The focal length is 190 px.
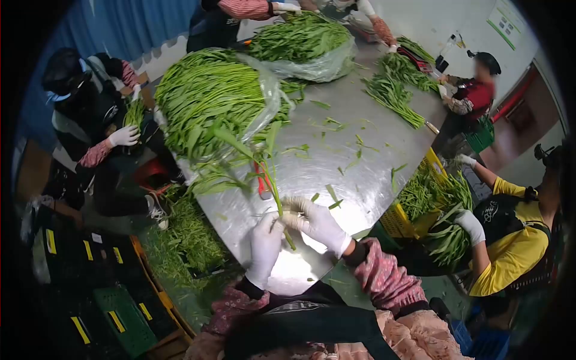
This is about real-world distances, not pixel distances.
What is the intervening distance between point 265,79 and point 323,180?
0.401 m

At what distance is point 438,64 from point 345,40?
111.4 cm

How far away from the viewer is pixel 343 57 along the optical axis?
28.48 inches

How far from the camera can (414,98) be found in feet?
4.257

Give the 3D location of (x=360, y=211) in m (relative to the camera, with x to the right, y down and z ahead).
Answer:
(0.221, 0.102, 0.579)

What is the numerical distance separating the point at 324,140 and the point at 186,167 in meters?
0.505

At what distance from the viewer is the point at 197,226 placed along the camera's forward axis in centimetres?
101.6

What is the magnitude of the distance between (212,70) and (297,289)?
2.652ft

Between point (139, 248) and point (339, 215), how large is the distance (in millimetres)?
1378

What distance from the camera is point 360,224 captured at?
56.1 centimetres

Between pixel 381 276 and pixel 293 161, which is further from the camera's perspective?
pixel 293 161

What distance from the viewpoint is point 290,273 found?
1.591 feet

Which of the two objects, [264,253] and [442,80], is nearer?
[264,253]

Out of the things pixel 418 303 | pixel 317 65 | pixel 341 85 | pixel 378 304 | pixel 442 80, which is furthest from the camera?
pixel 442 80

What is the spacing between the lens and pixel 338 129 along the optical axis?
68.6 centimetres

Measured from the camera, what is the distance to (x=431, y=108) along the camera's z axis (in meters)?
1.174

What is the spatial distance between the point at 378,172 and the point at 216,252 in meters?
1.005

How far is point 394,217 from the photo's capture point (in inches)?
36.39

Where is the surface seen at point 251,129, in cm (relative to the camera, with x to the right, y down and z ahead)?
(-14.1, -16.8, 59.0)

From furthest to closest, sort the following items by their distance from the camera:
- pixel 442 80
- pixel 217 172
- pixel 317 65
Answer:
pixel 442 80
pixel 317 65
pixel 217 172

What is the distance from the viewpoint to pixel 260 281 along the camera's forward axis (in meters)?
0.293

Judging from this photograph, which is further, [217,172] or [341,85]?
[341,85]

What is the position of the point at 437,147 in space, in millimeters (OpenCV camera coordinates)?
(1316, -301, 1287)
